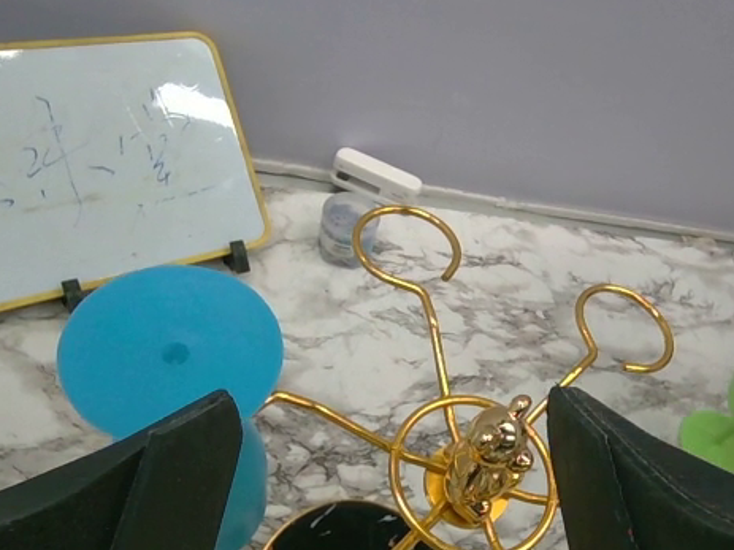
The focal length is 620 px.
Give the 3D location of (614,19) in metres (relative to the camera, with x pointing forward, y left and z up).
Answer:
(0.611, -0.244, 0.252)

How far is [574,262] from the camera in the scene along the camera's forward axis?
28.94 inches

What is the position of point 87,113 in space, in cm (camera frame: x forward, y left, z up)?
(57.2, 24.1, 13.9)

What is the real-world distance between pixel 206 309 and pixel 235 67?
0.479 meters

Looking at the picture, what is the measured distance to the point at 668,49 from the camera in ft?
2.081

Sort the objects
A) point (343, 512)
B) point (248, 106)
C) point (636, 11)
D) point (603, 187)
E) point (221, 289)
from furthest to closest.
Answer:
point (603, 187), point (248, 106), point (636, 11), point (343, 512), point (221, 289)

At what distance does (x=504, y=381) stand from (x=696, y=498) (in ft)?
1.793

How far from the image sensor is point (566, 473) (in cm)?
12.8

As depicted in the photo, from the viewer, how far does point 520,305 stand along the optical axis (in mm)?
675

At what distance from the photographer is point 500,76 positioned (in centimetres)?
66.1

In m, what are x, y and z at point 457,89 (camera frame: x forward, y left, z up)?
(0.673, -0.097, 0.197)

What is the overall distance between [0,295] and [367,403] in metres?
0.313

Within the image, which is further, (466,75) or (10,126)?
(466,75)

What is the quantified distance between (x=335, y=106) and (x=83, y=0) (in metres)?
0.247

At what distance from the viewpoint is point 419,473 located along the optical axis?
0.530 meters

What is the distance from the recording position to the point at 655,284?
74.0 centimetres

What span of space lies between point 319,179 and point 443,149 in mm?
148

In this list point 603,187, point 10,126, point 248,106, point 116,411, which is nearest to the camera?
point 116,411

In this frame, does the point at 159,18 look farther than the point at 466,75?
No

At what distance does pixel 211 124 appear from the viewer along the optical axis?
2.025 feet

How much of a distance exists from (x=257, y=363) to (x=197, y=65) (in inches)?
18.41

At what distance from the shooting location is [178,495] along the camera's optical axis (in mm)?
111

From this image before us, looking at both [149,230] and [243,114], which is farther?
[243,114]
